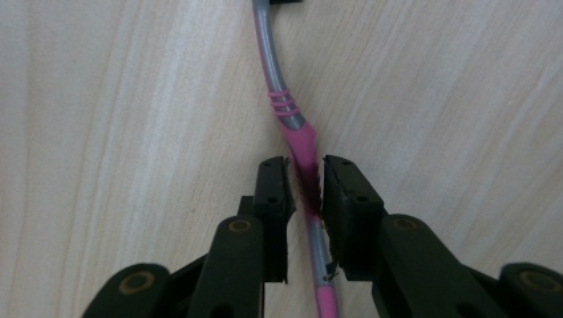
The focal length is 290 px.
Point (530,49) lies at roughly 11 centimetres from the camera.
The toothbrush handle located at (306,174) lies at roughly 9 centimetres from the camera.
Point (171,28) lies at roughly 10 centimetres from the camera.
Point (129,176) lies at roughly 12 centimetres from the camera.
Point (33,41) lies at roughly 10 centimetres from the camera.
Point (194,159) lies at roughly 12 centimetres from the camera.
